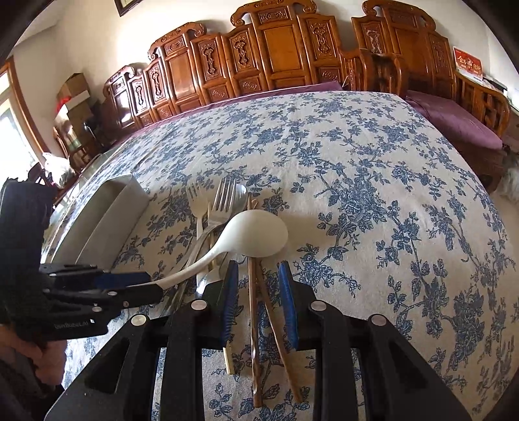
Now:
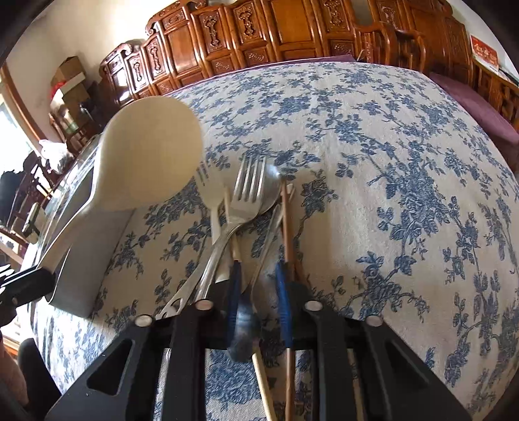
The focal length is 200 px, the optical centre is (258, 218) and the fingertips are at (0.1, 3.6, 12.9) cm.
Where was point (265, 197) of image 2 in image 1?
[235, 207]
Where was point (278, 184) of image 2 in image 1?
[244, 198]
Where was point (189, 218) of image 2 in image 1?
[181, 224]
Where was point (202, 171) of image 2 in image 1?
[193, 190]
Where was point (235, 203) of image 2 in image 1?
[214, 213]
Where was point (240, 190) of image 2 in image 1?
[217, 204]
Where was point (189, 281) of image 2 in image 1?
[176, 267]
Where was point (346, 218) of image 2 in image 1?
[292, 221]
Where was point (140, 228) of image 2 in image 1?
[143, 233]
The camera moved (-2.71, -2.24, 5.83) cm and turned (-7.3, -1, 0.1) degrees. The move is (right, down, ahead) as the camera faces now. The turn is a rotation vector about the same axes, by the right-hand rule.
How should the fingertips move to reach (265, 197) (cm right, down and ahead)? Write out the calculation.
Same point in image 1: (235, 207)
Lens distortion: small
Corrected for the turn = (235, 207) rotated by (7.3, 1, -0.1) degrees = (238, 181)
Parallax in x = 238 - 265 = -27 px
Pixels from centre = 238 - 258 = -20 px
Depth = (focal length * move right - pixels from centre * move ahead) / parallax = (200 * (-2.71) - (-20) * 5.83) / (-27) = (-542 - (-116.6)) / (-27) = -425.4 / (-27) = 15.8 cm
Right of the camera = (x - centre x) * depth / focal length = (265 - 258) * 15.8 / 200 = 0.6 cm
Down from the camera = (y - centre y) * depth / focal length = (197 - 218) * 15.8 / 200 = -1.7 cm
Offset = (right, down, depth) - fingertips = (0.6, -1.7, 15.8) - (0.1, 3.6, 12.9) = (0.5, -5.3, 2.9) cm
Is that point where the fingertips would close? no
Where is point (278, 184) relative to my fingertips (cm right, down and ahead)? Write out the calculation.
Same point in image 1: (244, 198)
Lens distortion: small
Corrected for the turn = (244, 198) rotated by (7.3, 1, -0.1) degrees = (247, 172)
Parallax in x = 247 - 278 = -31 px
Pixels from centre = 247 - 258 = -11 px
Depth = (focal length * move right - pixels from centre * move ahead) / parallax = (200 * (-2.71) - (-11) * 5.83) / (-31) = (-542 - (-64.13)) / (-31) = -477.87 / (-31) = 15.4 cm
Right of the camera = (x - centre x) * depth / focal length = (278 - 258) * 15.4 / 200 = 1.5 cm
Down from the camera = (y - centre y) * depth / focal length = (184 - 218) * 15.4 / 200 = -2.6 cm
Offset = (right, down, depth) - fingertips = (1.5, -2.6, 15.4) - (0.1, 3.6, 12.9) = (1.4, -6.2, 2.5) cm
Is that point where the fingertips would close? no
